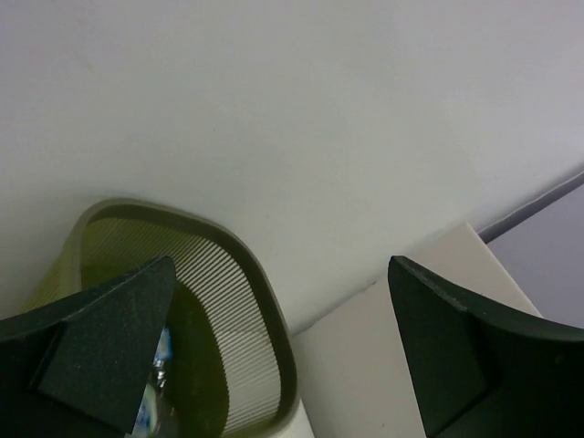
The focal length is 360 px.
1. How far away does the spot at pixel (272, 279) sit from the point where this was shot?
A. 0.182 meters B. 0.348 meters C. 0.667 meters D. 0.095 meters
C
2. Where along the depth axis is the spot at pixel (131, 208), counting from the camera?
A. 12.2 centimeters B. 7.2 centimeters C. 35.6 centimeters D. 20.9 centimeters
C
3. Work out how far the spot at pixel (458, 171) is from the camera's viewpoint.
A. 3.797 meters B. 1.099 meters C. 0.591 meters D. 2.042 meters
C
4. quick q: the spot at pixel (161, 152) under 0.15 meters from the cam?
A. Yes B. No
B
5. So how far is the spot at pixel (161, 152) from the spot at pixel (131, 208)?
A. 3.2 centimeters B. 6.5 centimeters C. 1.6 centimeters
B
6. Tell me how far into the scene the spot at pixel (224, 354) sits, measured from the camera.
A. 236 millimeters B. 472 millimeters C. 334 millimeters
B
